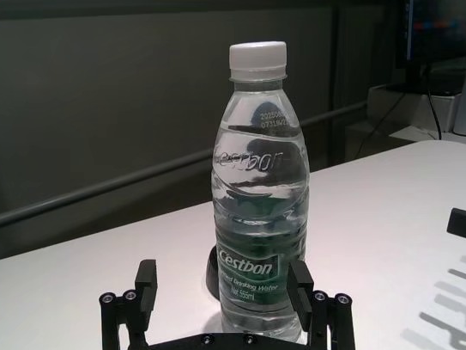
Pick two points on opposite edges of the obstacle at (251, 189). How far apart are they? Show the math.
True size ~ 6.3 cm
Edges: (211, 188), (308, 192)
Size in pixels = sqrt((308 - 211)**2 + (192 - 188)**2) = 97 px
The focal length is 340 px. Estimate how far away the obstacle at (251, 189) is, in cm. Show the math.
Distance = focal length * true size / size in pixels = 340 * 6.3 / 97 = 22.1 cm
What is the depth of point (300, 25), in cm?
105.5
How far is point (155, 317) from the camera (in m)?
0.31
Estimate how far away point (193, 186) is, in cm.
102.5
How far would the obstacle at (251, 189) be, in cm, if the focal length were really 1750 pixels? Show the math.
Distance = focal length * true size / size in pixels = 1750 * 6.3 / 97 = 113.7 cm
